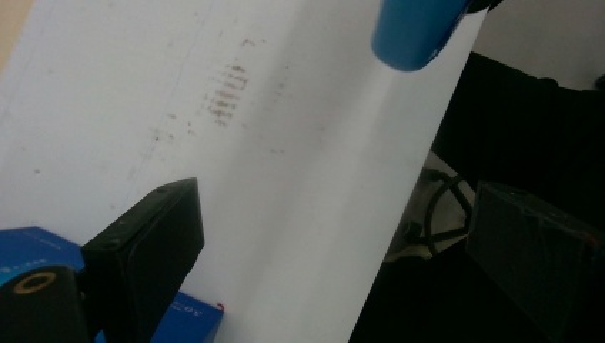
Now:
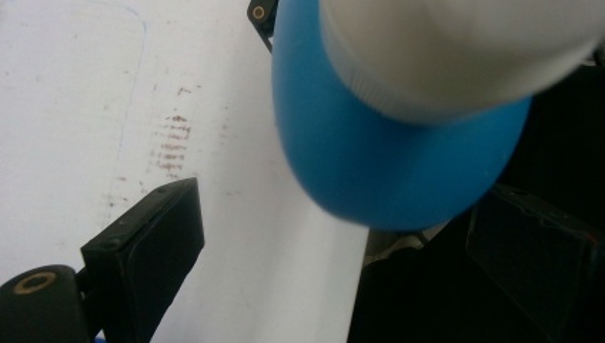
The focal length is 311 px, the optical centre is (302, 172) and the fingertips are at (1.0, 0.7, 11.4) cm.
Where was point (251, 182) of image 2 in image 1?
[297, 144]
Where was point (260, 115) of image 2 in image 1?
[318, 80]
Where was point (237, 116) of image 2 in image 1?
[296, 77]
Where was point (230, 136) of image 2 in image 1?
[285, 95]
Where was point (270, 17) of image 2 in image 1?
out of view
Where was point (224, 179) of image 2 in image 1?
[271, 136]
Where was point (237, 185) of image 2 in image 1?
[282, 144]
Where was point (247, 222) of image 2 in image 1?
[285, 182]
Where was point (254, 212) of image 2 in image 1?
[294, 173]
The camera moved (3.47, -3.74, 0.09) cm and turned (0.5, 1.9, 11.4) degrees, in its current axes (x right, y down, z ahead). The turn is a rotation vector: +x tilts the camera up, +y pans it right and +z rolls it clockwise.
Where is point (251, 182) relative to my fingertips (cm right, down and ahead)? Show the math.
Same point in image 1: (297, 144)
Lens distortion: small
With the camera's turn undone = (297, 144) rotated by (-0.5, -1.9, -11.4) degrees = (282, 149)
Parallax in y = 149 - 182 = -33 px
Pixels from centre = 149 - 172 = -23 px
Depth = (focal length · move down - pixels from centre · move ahead) / parallax = (311 · (-3.74) - (-23) · 0.09) / (-33) = (-1163.14 - (-2.07)) / (-33) = -1161.07 / (-33) = 35.2 cm
Right of the camera = (x - centre x) · depth / focal length = (251 - 302) · 35.2 / 311 = -5.8 cm
Down from the camera = (y - centre y) · depth / focal length = (182 - 172) · 35.2 / 311 = 1.1 cm
From the fingertips = (right, down, depth) - fingertips = (-5.8, 1.1, 35.2) - (1.0, 0.7, 11.4) = (-6.8, 0.4, 23.8) cm
Between the fingers? no
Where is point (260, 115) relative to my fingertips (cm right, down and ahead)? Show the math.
Same point in image 1: (318, 80)
Lens distortion: small
With the camera's turn undone = (318, 80) rotated by (-0.5, -1.9, -11.4) degrees = (290, 83)
Parallax in y = 83 - 115 = -32 px
Pixels from centre = 83 - 172 = -89 px
Depth = (focal length · move down - pixels from centre · move ahead) / parallax = (311 · (-3.74) - (-89) · 0.09) / (-32) = (-1163.14 - (-8.01)) / (-32) = -1155.13 / (-32) = 36.1 cm
Right of the camera = (x - centre x) · depth / focal length = (260 - 302) · 36.1 / 311 = -4.9 cm
Down from the camera = (y - centre y) · depth / focal length = (115 - 172) · 36.1 / 311 = -6.6 cm
From the fingertips = (right, down, depth) - fingertips = (-4.9, -6.6, 36.1) - (1.0, 0.7, 11.4) = (-5.9, -7.3, 24.7) cm
Between the fingers? no
